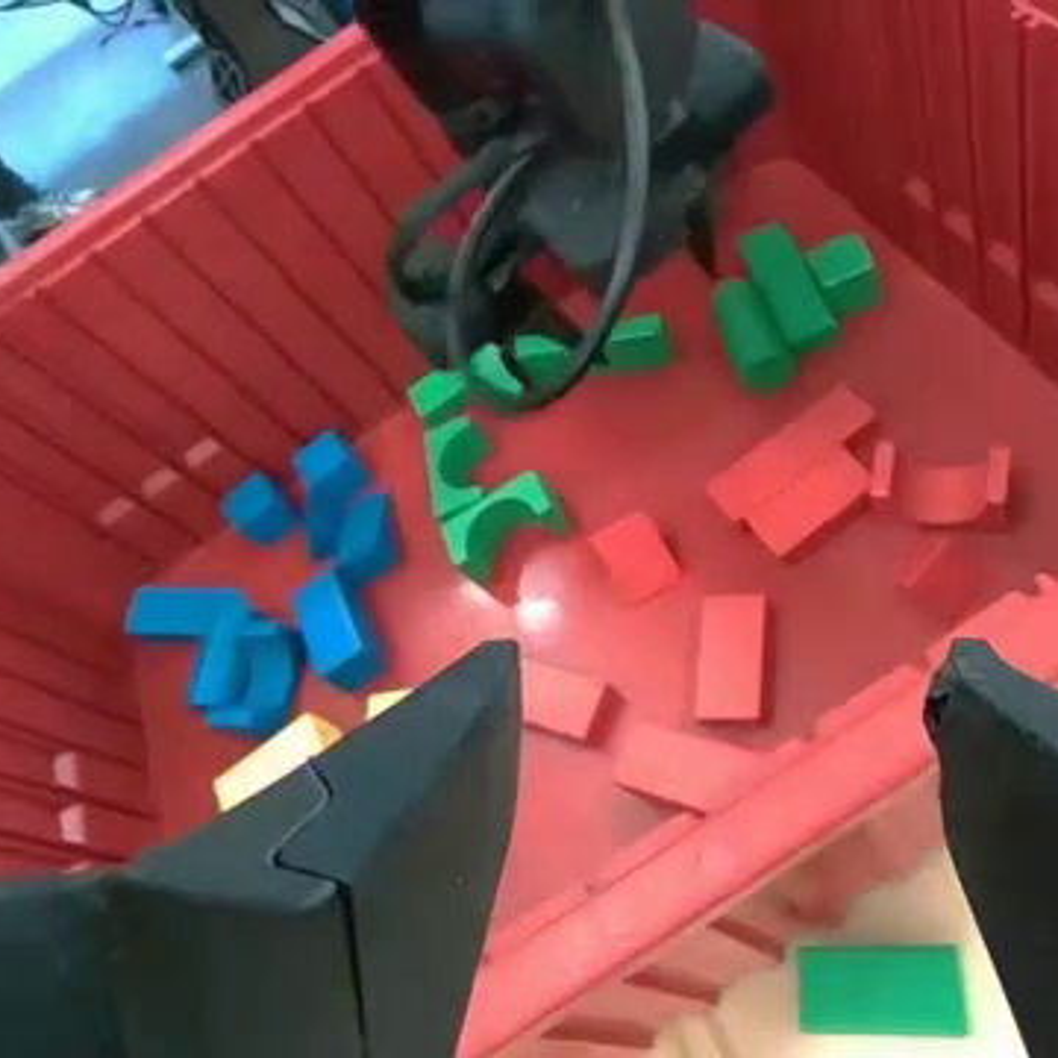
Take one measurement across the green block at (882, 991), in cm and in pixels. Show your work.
Actual span ≈ 6.0 cm
Endpoints: (800, 991), (962, 991)
Span in the image = 962 − 800 = 162 px
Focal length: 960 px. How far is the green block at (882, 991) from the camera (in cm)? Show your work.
Depth = focal length × actual span / span in the image = 960 × 6.0 / 162 = 35.6 cm
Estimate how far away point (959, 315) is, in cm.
49.7
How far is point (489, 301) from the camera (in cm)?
39.9
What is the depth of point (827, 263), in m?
0.51
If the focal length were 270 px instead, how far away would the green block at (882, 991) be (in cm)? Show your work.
Depth = focal length × actual span / span in the image = 270 × 6.0 / 162 = 10.0 cm
